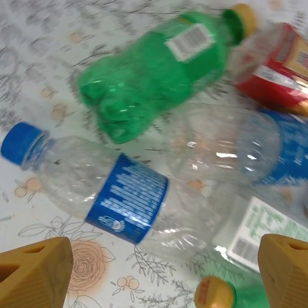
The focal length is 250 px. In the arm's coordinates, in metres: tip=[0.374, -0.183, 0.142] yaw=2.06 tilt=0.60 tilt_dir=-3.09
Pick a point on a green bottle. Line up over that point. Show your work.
Green bottle: pixel (151, 71)
Going straight down, the gripper lands at: (134, 218)
Offset right in the image ≈ 0.012 m
Offset up in the image ≈ 0.099 m
Image right, in the arm's axes = (cos(yaw), sin(yaw)) = (cos(2.06), sin(2.06)) = (-0.470, 0.883)
Image up, in the arm's axes = (-sin(yaw), cos(yaw)) = (-0.883, -0.470)
Move = offset right * image right + offset up * image up = 0.012 * (-0.470, 0.883) + 0.099 * (-0.883, -0.470) = (-0.093, -0.036) m
Goal = tip + move = (0.374, -0.183) + (-0.093, -0.036) = (0.281, -0.219) m
Distance to move = sqrt((-0.093)^2 + (-0.036)^2) = 0.100 m
Lined up before moving (within 0.02 m)? 0.100 >= 0.02, so no
